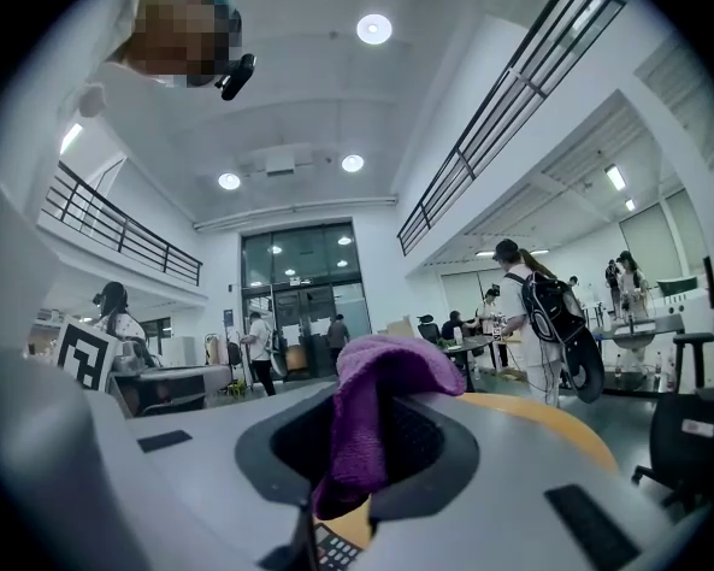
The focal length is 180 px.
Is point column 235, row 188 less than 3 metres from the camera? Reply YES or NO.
NO.
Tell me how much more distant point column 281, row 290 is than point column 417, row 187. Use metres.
Approximately 0.85 metres.
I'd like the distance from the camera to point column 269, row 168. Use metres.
Approximately 3.43 metres.
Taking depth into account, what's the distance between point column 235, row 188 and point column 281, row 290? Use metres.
Approximately 3.03 metres.
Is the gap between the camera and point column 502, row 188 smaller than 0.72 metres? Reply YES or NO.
NO.
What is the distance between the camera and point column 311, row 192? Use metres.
Approximately 4.73 metres.
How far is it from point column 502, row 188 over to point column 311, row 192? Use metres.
Approximately 4.51 metres.
